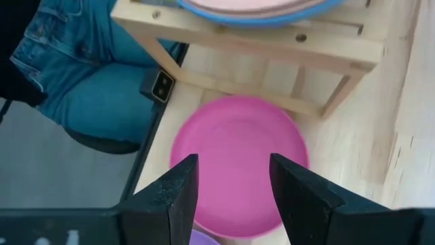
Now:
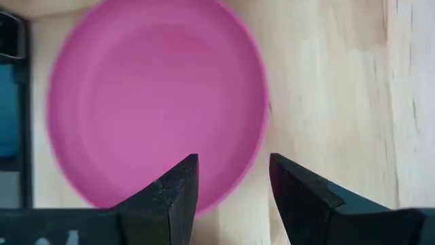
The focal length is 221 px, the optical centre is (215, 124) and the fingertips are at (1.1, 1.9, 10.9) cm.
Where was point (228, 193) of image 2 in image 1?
[262, 234]
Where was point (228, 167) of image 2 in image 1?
[270, 219]
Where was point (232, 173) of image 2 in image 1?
[271, 223]
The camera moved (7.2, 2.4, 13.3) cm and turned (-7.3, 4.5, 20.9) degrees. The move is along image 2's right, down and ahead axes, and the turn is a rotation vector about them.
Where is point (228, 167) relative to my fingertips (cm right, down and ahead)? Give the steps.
Same point in image 1: (270, 219)
Lens distortion: small
Corrected for the turn = (270, 219) rotated by (7.3, -4.5, -20.9) degrees = (274, 165)
Shift in x = 274 − 228 = 46 px
Pixels from centre = 274 − 215 = 59 px
Depth = (focal length × move right − pixels from centre × move ahead) / shift = (221 × 7.2 − 59 × 13.3) / 46 = (1591.2 − 784.7) / 46 = 806.5 / 46 = 17.5 cm
Right of the camera = (x − centre x) × depth / focal length = (228 − 215) × 17.5 / 221 = 1.0 cm
Down from the camera = (y − centre y) × depth / focal length = (167 − 124) × 17.5 / 221 = 3.4 cm
Offset = (right, down, depth) − fingertips = (1.0, 3.4, 17.5) − (1.1, 1.9, 10.9) = (-0.1, 1.5, 6.6) cm
Would the fingertips close on that exact spot? no
